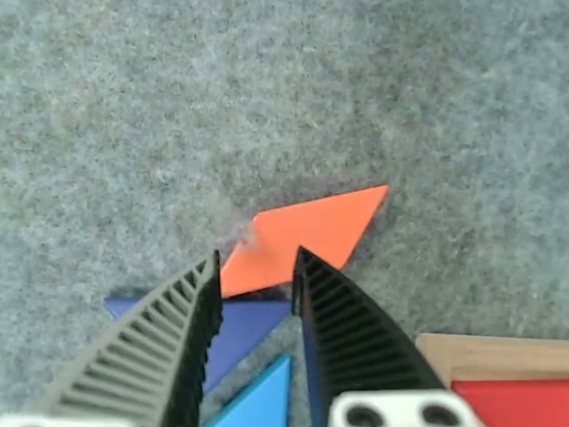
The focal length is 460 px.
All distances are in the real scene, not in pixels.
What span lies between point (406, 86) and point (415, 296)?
79mm

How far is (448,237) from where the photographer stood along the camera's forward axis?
0.579 feet

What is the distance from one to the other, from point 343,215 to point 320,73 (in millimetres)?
53

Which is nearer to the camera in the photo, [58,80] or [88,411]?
[88,411]

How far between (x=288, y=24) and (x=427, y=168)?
7.4cm

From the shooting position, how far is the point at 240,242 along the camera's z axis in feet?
0.512

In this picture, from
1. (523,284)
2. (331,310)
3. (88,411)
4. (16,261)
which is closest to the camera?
(88,411)

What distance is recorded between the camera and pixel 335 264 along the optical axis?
0.529 ft

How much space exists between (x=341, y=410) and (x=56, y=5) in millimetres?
160

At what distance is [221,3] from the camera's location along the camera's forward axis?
0.543ft

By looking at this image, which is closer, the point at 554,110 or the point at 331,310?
the point at 331,310

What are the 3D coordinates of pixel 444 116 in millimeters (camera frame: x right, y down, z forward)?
(60, -36, 177)

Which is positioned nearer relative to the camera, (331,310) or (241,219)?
(331,310)

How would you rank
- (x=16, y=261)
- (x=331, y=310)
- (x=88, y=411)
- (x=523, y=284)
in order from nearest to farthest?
(x=88, y=411), (x=331, y=310), (x=16, y=261), (x=523, y=284)

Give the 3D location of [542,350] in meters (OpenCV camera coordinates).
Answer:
(0.094, 0.050, 0.171)

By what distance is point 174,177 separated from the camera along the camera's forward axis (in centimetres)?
16.2

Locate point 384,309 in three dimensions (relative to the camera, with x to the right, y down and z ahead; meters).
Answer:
(0.037, 0.036, 0.173)

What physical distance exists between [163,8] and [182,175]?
0.059 m

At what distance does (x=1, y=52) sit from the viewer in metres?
0.155

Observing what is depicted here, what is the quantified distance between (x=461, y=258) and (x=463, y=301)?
1.6 cm

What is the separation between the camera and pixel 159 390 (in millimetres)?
78

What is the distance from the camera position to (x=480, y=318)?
0.178 m

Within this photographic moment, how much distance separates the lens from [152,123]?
6.35 inches
